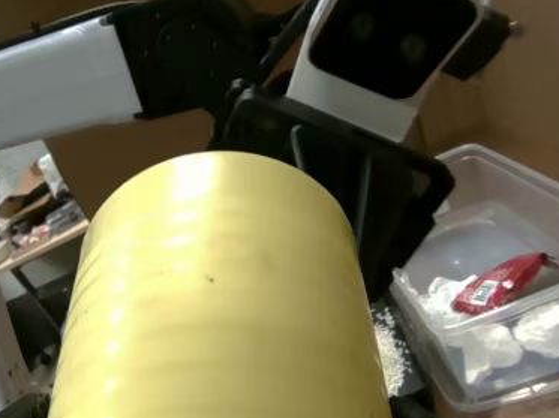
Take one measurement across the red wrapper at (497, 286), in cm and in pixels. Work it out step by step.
Actual span ≈ 11.4 cm
Opposite edges: (455, 308), (552, 259)
Apparent span = √((552 − 455)² + (308 − 259)²) = 109 px
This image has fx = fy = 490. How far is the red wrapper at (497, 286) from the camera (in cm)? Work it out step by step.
Depth = focal length × actual span ÷ apparent span = 490 × 11.4 ÷ 109 = 51.2 cm
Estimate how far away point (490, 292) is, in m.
0.48
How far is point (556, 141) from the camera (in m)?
0.70
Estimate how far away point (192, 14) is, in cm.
23.8
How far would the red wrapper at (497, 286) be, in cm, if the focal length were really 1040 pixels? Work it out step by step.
Depth = focal length × actual span ÷ apparent span = 1040 × 11.4 ÷ 109 = 108.8 cm
